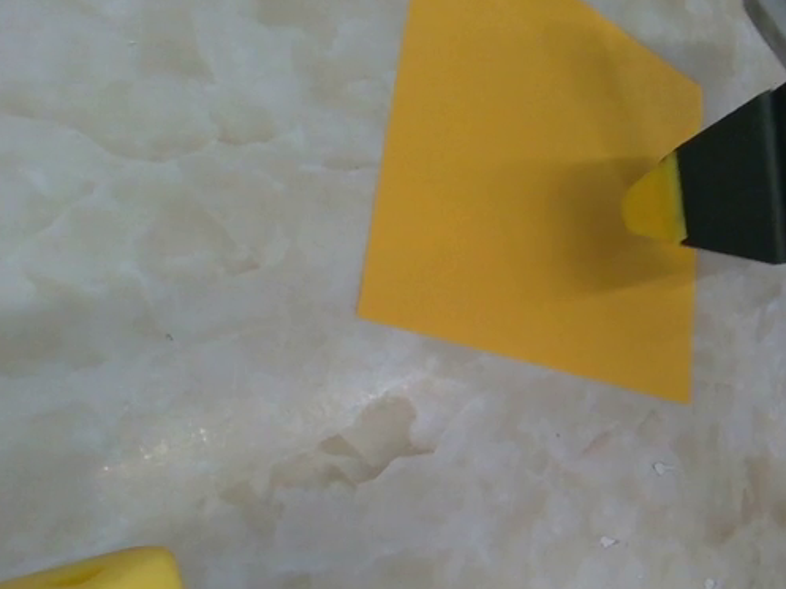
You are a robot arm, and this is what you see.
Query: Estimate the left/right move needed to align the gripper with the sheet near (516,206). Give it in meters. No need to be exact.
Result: 0.01 m to the right or so.
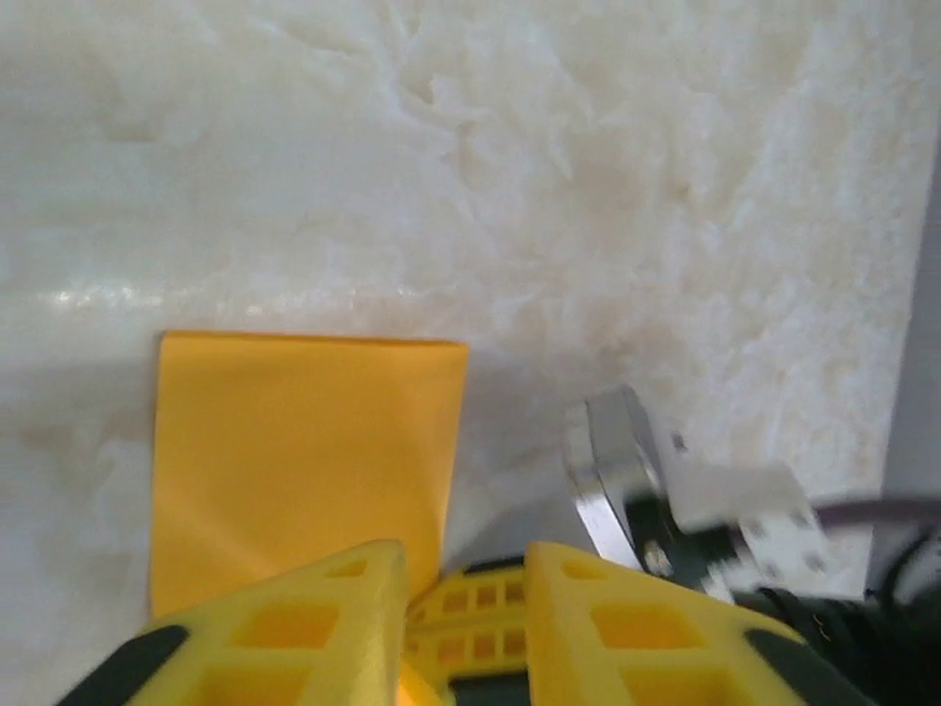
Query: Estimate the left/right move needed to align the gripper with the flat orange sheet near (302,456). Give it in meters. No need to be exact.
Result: 0.05 m to the left or so.
